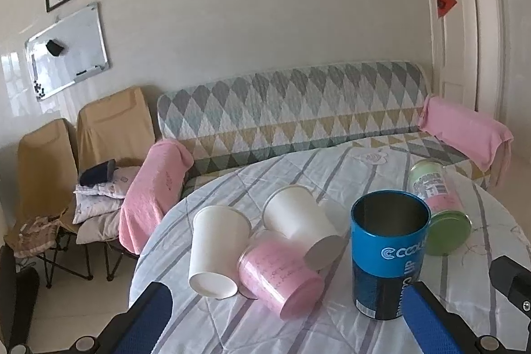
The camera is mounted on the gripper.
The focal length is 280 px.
To have a horizontal scan of the image reach the pink cup only after the doorway, should it begin at the right or left edge?
right

If the green lid were pushed sideways toward the image's middle, would it go left or right?
left

Would the green lid need a longer hook than the doorway to pull it in to the camera?
no

Which way in the image should the green lid be dragged so it ends up nearer the pink cup, right or left?
left

If the two objects were actually the same size, which would look bigger in the image, the doorway or the pink cup?
the pink cup

Ranked by vertical place in the image, with rank 1 nearest the top edge, which of the green lid or the doorway has the lower-numbered rank?
the doorway

